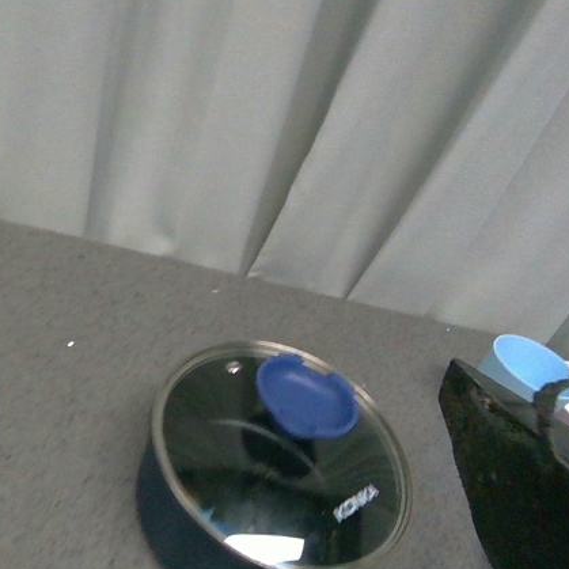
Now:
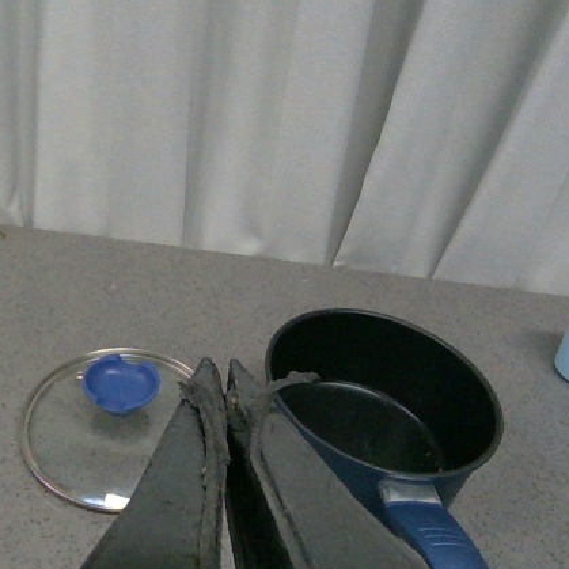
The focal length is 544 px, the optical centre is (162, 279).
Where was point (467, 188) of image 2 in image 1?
[395, 209]
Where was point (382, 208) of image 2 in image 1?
[305, 221]
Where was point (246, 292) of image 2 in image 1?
[149, 300]
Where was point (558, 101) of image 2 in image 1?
[499, 132]
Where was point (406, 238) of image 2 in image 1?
[327, 255]
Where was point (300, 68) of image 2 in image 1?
[234, 53]
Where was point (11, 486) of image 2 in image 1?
out of view
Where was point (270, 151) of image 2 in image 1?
[192, 143]
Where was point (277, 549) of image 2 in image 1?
on the gripper
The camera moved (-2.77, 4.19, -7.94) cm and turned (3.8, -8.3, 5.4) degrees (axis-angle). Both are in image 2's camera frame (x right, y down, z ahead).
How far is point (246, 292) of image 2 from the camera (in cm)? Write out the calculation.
Match in image 1: (149, 300)
Lens distortion: small
Corrected for the turn = (149, 300) rotated by (-3.8, 8.3, -5.4) degrees = (232, 334)
Disparity in y = 334 − 292 = 42 px
Pixels from centre = 334 − 279 = 55 px
Depth = (focal length × move down − pixels from centre × move ahead) / disparity = (544 × 4.19 − 55 × (-7.94)) / 42 = (2279.36 − (-436.7)) / 42 = 2716.06 / 42 = 64.7 cm
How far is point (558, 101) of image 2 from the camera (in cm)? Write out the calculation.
Match in image 1: (499, 132)
Lens distortion: too large to triangulate
Depth ≈ 53.9 cm
